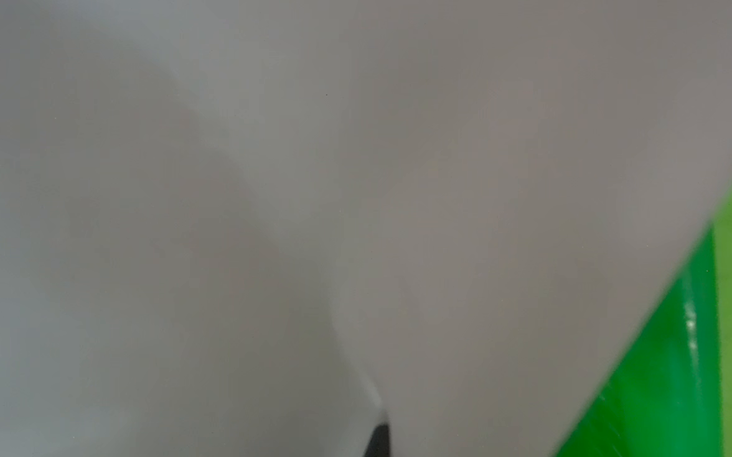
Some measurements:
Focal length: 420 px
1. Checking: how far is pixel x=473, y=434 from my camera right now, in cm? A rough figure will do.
~13 cm.
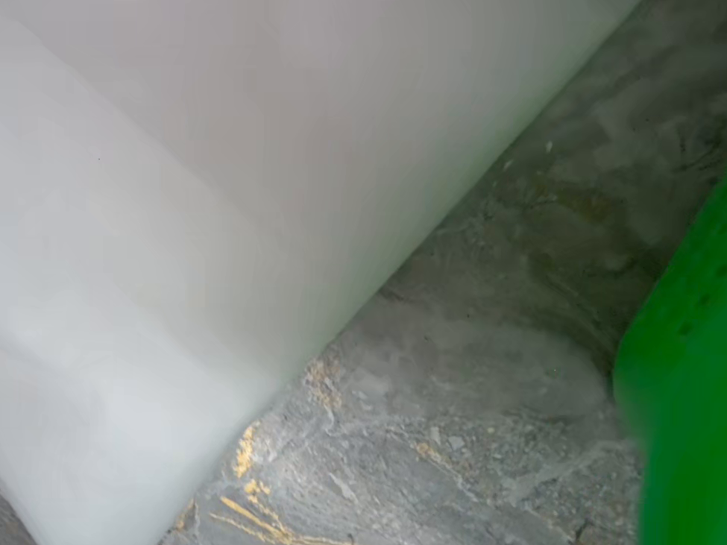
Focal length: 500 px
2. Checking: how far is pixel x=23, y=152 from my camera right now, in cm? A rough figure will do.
~12 cm.
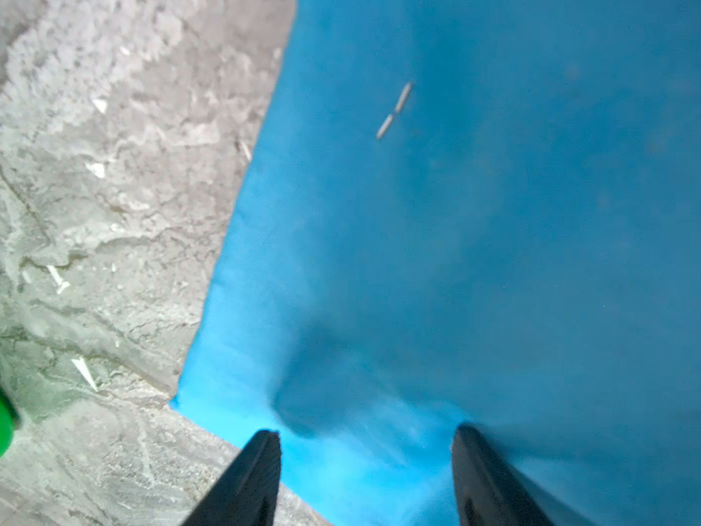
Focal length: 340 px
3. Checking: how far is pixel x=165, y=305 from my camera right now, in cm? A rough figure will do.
~12 cm.
